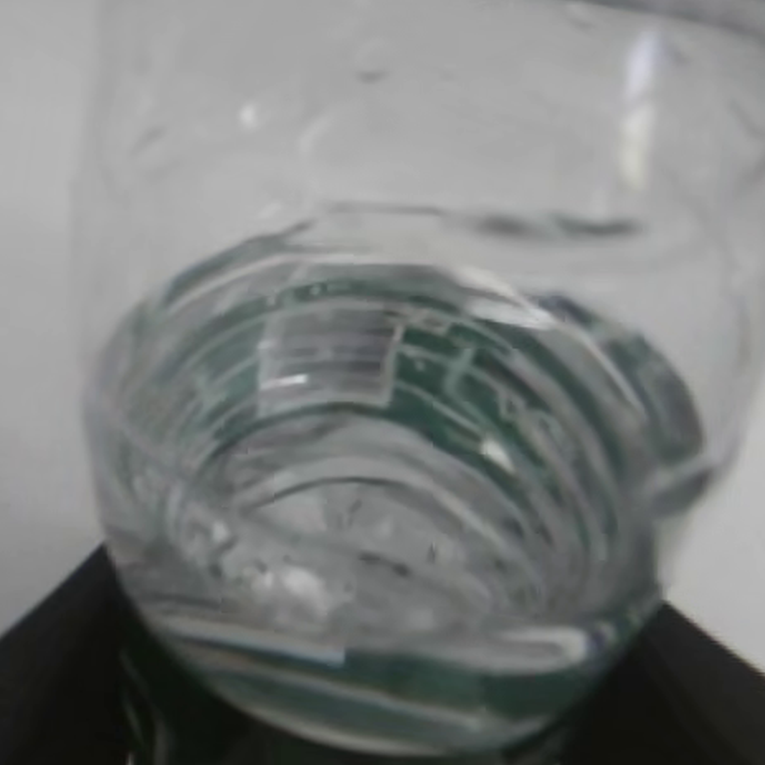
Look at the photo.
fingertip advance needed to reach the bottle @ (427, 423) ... 7 cm
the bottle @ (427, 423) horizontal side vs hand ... right
